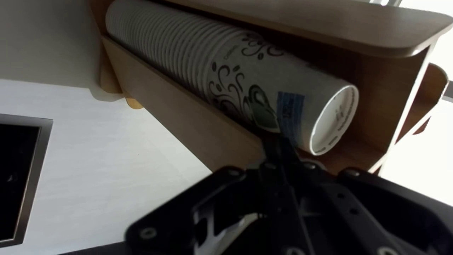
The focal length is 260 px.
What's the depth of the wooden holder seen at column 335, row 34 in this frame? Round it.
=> I'd say 0.17 metres.
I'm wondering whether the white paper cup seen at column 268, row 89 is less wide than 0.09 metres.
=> yep
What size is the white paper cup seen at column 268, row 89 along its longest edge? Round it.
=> Maybe 0.13 metres.
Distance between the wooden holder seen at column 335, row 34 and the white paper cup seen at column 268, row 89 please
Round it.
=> Approximately 0.06 metres.
